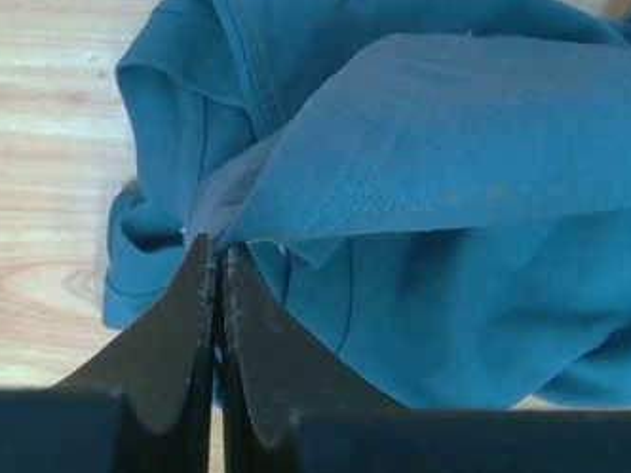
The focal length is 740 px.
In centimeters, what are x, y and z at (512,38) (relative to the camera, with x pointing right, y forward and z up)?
(6.7, 25.9, 6.8)

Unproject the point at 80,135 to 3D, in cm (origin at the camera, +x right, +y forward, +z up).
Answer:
(-9.8, 30.1, 4.2)

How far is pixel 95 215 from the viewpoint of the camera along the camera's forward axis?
1.022 ft

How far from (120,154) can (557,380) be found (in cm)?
19.8

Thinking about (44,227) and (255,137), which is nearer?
(255,137)

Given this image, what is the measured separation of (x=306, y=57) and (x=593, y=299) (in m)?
0.144

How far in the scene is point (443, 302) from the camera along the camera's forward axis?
0.294 meters

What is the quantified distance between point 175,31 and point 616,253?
0.188m

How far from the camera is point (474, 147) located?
21.5 cm

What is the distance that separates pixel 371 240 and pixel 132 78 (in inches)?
4.40

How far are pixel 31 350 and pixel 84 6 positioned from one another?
0.511 ft

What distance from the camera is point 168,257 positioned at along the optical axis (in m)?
0.289

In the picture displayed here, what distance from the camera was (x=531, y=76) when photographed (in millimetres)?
241

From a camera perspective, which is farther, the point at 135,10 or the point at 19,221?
the point at 19,221

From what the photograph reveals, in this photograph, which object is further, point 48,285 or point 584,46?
point 48,285

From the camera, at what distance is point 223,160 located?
0.289 meters

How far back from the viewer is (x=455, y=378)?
0.978 feet

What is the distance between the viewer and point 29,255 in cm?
31.6

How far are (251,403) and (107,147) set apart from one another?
0.249 m

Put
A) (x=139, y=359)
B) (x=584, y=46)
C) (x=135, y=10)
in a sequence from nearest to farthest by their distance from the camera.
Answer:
(x=139, y=359)
(x=584, y=46)
(x=135, y=10)

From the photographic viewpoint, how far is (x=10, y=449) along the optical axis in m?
0.031

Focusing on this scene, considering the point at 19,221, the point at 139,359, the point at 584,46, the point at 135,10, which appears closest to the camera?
the point at 139,359

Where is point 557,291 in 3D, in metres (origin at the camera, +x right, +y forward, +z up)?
(0.092, 0.300, -0.020)
